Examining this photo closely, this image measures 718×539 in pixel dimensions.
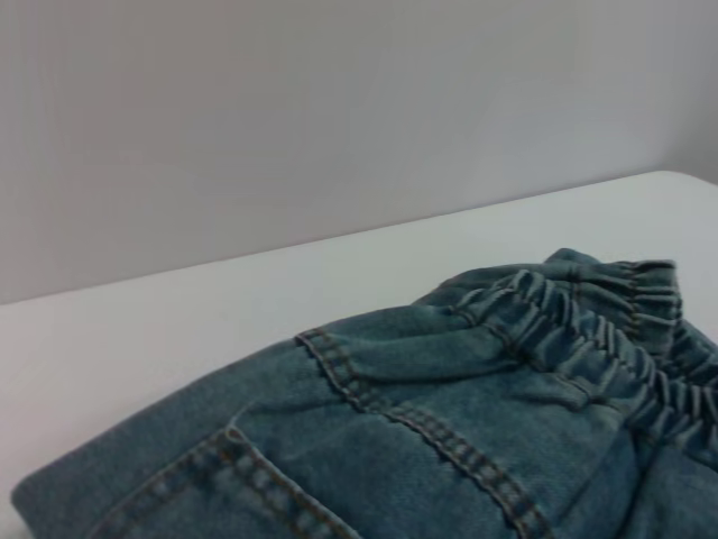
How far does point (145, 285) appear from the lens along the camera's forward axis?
13.72 inches

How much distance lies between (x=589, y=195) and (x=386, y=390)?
1.280ft

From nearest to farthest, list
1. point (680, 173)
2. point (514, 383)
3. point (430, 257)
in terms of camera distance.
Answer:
1. point (514, 383)
2. point (430, 257)
3. point (680, 173)

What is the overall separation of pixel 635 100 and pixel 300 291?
35.6cm

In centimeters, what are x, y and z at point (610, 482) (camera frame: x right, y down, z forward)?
(7.9, 6.4, 21.0)

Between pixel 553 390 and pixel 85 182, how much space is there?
224mm

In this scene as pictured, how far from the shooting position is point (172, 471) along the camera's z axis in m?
0.193

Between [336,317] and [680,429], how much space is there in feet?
0.548

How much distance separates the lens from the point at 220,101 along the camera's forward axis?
342 millimetres

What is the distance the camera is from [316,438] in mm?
204

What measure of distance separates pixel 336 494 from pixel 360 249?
0.808ft

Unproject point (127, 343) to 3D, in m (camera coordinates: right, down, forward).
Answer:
(-0.099, 0.031, 0.302)

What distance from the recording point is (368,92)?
395 millimetres

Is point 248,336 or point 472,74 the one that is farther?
point 472,74

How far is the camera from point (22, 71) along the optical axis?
28.1cm

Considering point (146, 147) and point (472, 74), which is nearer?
point (146, 147)

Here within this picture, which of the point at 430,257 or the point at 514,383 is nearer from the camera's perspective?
the point at 514,383

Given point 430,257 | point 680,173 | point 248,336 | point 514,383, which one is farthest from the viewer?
point 680,173

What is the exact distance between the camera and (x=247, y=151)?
14.33 inches

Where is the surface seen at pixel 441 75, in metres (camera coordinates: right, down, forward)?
(0.055, -0.121, 0.423)

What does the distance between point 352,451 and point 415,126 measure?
0.274 m

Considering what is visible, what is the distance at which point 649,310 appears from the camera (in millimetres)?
279

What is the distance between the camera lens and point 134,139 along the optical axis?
323 mm
